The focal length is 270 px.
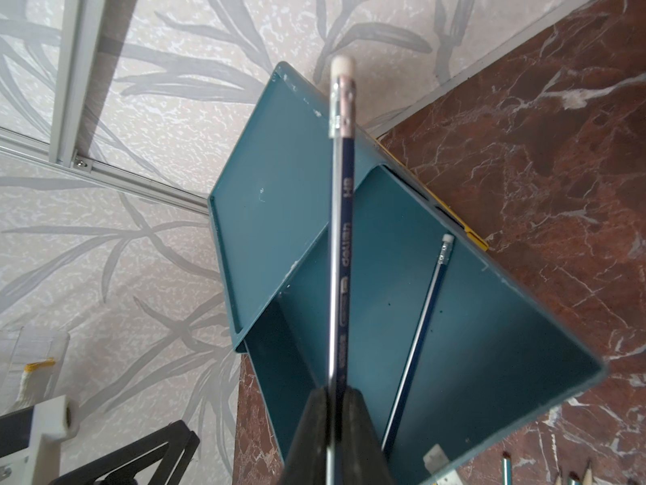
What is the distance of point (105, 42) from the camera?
37.5 centimetres

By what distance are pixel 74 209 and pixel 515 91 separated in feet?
2.55

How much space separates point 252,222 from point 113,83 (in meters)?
0.37

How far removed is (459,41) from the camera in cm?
36.9

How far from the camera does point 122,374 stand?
553 millimetres

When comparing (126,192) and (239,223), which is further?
(126,192)

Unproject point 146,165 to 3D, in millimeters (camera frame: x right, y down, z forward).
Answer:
(-381, -155, 607)

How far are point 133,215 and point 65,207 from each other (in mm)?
110

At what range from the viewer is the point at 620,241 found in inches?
9.14

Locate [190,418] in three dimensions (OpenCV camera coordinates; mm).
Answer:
(-290, 361, 609)

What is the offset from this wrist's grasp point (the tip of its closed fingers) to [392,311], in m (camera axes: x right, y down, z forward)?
(0.051, 0.000, 0.119)

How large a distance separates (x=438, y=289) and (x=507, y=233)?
0.564 feet

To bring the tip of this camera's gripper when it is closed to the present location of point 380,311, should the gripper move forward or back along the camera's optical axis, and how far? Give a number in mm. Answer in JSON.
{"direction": "forward", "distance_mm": 126}

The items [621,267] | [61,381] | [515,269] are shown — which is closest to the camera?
[621,267]

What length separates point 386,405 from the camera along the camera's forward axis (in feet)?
0.66

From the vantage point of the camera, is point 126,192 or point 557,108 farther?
point 126,192

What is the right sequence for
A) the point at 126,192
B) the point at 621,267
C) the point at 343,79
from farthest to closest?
1. the point at 126,192
2. the point at 621,267
3. the point at 343,79

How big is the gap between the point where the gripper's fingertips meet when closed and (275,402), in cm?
13.9

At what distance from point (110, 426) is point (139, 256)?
0.31 m

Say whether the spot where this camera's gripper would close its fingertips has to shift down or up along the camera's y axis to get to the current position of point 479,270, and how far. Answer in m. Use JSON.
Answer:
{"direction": "up", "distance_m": 0.034}

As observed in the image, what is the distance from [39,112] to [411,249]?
638 mm

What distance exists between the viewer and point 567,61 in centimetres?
29.1

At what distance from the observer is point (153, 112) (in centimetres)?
48.1

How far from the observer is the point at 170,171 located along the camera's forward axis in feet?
2.06

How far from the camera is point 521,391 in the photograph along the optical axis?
147mm

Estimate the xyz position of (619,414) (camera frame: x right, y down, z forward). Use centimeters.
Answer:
(24.3, 13.1, 21.2)
